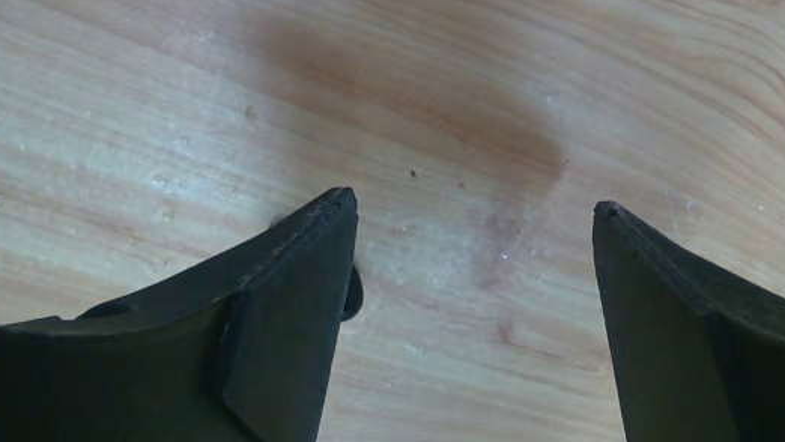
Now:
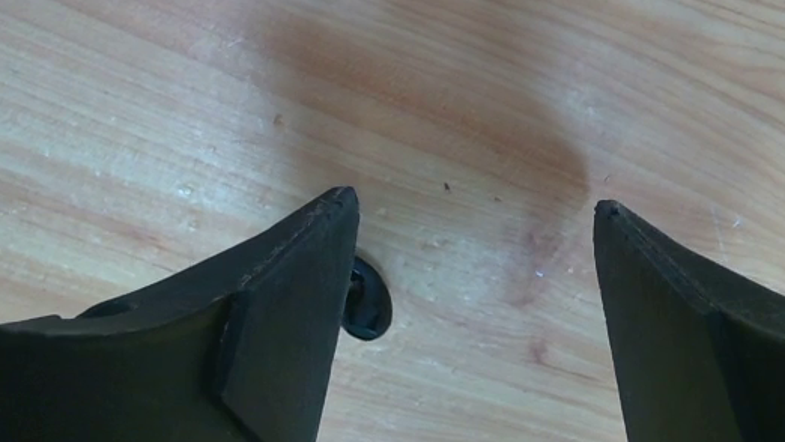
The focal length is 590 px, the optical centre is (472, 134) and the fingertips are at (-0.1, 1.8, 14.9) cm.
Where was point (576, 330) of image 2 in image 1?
[540, 310]
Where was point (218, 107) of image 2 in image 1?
[191, 100]
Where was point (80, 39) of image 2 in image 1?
[54, 36]
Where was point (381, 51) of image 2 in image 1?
[350, 46]
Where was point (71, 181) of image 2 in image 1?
[46, 173]
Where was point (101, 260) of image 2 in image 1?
[77, 251]
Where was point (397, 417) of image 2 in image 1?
[371, 398]
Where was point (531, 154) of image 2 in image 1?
[493, 141]
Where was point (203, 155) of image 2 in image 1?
[177, 147]
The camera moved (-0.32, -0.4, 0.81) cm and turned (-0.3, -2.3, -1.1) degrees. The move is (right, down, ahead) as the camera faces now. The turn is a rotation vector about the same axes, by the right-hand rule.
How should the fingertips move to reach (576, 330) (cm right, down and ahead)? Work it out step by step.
In image 1: (540, 310)
Lens distortion: small
Corrected for the turn = (540, 310) rotated by (0.3, 2.3, 1.1) degrees = (561, 309)
Shift in y = 309 - 330 = -21 px
Pixels from centre = 309 - 134 = 175 px
Depth = (focal length × move down - pixels from centre × move ahead) / shift = (590 × (-0.4) - 175 × 0.81) / (-21) = (-236 - 141.75) / (-21) = -377.75 / (-21) = 18.0 cm
Right of the camera = (x - centre x) × depth / focal length = (576 - 472) × 18.0 / 590 = 3.2 cm
Down from the camera = (y - centre y) × depth / focal length = (330 - 134) × 18.0 / 590 = 6.0 cm
From the fingertips = (right, down, depth) - fingertips = (3.2, 6.0, 18.0) - (-0.1, 1.8, 14.9) = (3.3, 4.2, 3.1) cm
If I closed now, would that point be between the fingertips? no
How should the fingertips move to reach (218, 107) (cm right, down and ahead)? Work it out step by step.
In image 1: (191, 100)
Lens distortion: small
Corrected for the turn = (191, 100) rotated by (0.3, 2.3, 1.1) degrees = (220, 92)
Shift in y = 92 - 107 = -15 px
Pixels from centre = 92 - 134 = -42 px
Depth = (focal length × move down - pixels from centre × move ahead) / shift = (590 × (-0.4) - (-42) × 0.81) / (-15) = (-236 - (-34.02)) / (-15) = -201.98 / (-15) = 13.5 cm
Right of the camera = (x - centre x) × depth / focal length = (218 - 472) × 13.5 / 590 = -5.8 cm
Down from the camera = (y - centre y) × depth / focal length = (107 - 134) × 13.5 / 590 = -0.6 cm
From the fingertips = (right, down, depth) - fingertips = (-5.8, -0.6, 13.5) - (-0.1, 1.8, 14.9) = (-5.7, -2.4, -1.4) cm
If I closed now, would that point be between the fingertips? no
